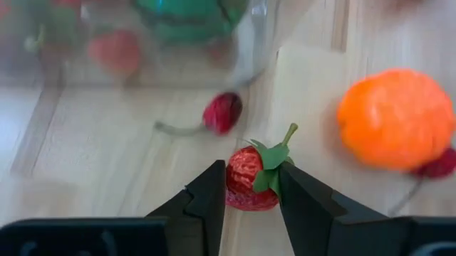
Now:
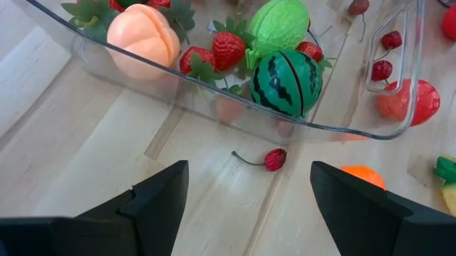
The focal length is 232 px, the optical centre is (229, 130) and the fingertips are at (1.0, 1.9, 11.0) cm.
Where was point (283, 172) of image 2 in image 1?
[251, 130]
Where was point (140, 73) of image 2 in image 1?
out of view
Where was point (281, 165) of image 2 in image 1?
[235, 119]
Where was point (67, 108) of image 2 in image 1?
out of view
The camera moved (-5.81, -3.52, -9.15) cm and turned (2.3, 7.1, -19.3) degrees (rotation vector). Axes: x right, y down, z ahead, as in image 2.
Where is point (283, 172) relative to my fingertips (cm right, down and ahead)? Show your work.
Same point in image 1: (251, 130)
Lens distortion: small
Corrected for the turn = (251, 130) rotated by (-2.3, -7.1, 19.3) degrees = (220, 142)
Disparity in x = 220 - 283 = -63 px
Pixels from centre = 220 - 229 = -9 px
Depth = (focal length * move right - pixels from centre * move ahead) / disparity = (232 * (-5.81) - (-9) * (-9.15)) / (-63) = (-1347.92 - 82.35) / (-63) = -1430.27 / (-63) = 22.7 cm
Right of the camera = (x - centre x) * depth / focal length = (283 - 229) * 22.7 / 232 = 5.3 cm
Down from the camera = (y - centre y) * depth / focal length = (172 - 130) * 22.7 / 232 = 4.1 cm
From the fingertips = (right, down, depth) - fingertips = (5.3, 4.1, 22.7) - (1.0, 1.9, 11.0) = (4.3, 2.2, 11.7) cm
Between the fingers? no
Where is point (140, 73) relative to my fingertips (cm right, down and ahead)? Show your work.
Same point in image 1: out of view, so can't triangulate
Estimated depth ≈ 18.1 cm
Right of the camera = (x - centre x) * depth / focal length = (140 - 229) * 18.1 / 232 = -6.9 cm
Down from the camera = (y - centre y) * depth / focal length = (73 - 130) * 18.1 / 232 = -4.4 cm
From the fingertips = (right, down, depth) - fingertips = (-6.9, -4.4, 18.1) - (1.0, 1.9, 11.0) = (-7.9, -6.3, 7.1) cm
Between the fingers? no
